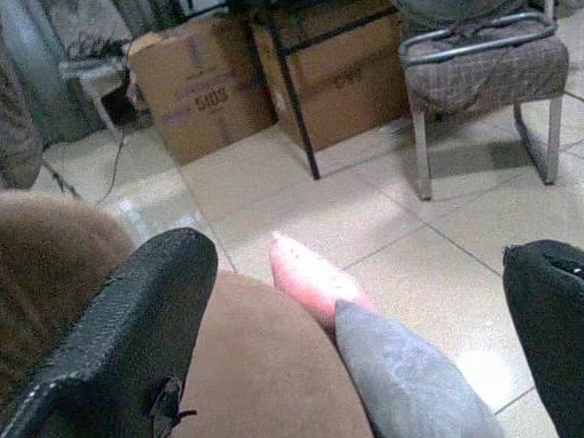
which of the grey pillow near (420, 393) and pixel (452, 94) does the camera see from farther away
pixel (452, 94)
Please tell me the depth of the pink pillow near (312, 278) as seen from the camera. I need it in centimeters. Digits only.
79.5
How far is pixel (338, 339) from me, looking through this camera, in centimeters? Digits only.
67.2
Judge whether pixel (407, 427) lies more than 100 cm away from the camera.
Nope
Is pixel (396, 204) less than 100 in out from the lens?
Yep
